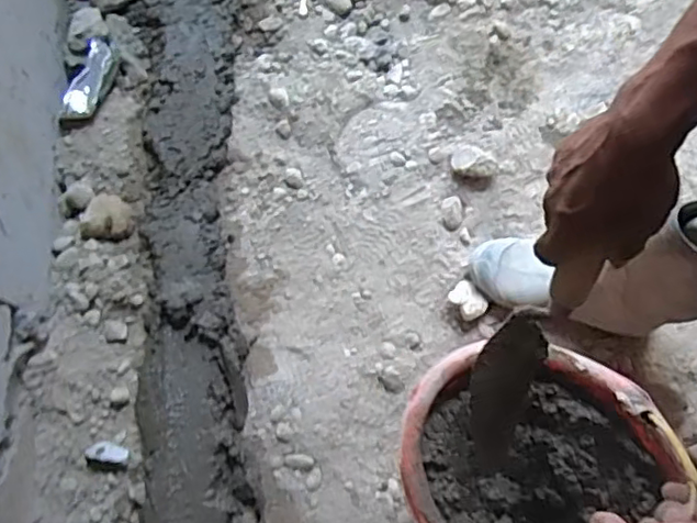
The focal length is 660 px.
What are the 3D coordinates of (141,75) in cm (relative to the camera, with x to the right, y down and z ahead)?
(-33.5, -30.0, 105.3)

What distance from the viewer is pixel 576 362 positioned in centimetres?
67.4

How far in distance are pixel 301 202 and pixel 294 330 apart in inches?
7.72

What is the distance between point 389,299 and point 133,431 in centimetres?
40.5

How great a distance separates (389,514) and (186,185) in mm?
546

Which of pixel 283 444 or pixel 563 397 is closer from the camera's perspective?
pixel 563 397

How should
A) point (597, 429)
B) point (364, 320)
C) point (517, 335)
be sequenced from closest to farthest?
point (517, 335)
point (597, 429)
point (364, 320)

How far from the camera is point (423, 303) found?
0.983 meters

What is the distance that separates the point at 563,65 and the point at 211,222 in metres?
0.628

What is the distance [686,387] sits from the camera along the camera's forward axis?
3.216 ft

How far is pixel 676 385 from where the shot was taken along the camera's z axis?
3.215 feet

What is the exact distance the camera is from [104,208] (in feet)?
3.076

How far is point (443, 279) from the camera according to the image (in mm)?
991

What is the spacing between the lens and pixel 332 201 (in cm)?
101.6

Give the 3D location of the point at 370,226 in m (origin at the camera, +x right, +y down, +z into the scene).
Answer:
(0.033, -0.053, 1.011)

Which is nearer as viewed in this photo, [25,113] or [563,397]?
[563,397]

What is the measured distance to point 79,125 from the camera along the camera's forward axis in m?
0.981

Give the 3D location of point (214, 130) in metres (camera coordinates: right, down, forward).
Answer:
(-0.204, -0.200, 1.001)

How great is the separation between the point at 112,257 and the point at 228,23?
0.421 m

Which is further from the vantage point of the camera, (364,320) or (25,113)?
(364,320)

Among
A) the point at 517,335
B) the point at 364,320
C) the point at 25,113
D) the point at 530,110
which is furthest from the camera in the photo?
the point at 530,110

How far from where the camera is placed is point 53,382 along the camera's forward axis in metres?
0.855

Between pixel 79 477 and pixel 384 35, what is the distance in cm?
82.1
